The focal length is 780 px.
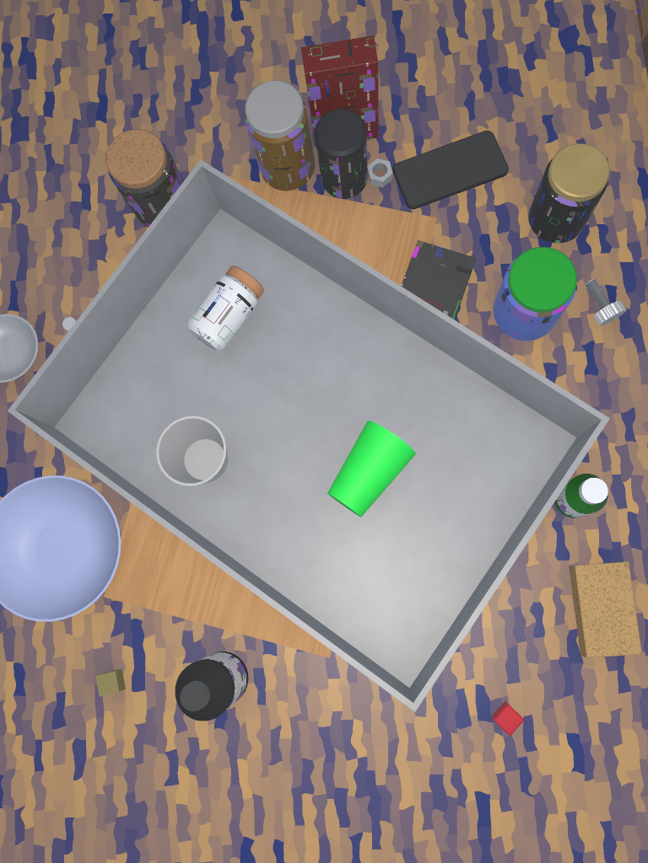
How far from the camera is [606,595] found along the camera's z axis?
0.946 m

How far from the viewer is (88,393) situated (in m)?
1.071

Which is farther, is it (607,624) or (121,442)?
(121,442)

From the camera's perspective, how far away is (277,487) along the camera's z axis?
1.028 m

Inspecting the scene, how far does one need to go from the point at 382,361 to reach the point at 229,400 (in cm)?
21.5

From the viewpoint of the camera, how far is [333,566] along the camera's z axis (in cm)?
100.4

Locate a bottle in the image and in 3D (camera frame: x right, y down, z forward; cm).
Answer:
(582, 495), at (30.0, 7.5, 90.1)

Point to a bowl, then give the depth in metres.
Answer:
(56, 548), 1.034 metres

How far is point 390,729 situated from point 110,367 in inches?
23.85

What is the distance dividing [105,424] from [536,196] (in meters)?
0.650

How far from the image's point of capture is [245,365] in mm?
1062

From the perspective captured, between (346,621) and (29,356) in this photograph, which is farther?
(29,356)

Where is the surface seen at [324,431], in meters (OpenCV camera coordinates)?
(0.001, -0.001, 1.038)

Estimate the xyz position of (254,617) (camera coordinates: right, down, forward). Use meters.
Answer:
(-0.090, 0.240, 1.003)

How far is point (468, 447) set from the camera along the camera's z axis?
1020 millimetres

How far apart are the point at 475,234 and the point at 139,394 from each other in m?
0.514

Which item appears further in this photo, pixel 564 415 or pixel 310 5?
pixel 310 5

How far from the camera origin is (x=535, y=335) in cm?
101.4

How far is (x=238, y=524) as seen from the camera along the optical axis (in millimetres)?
1023
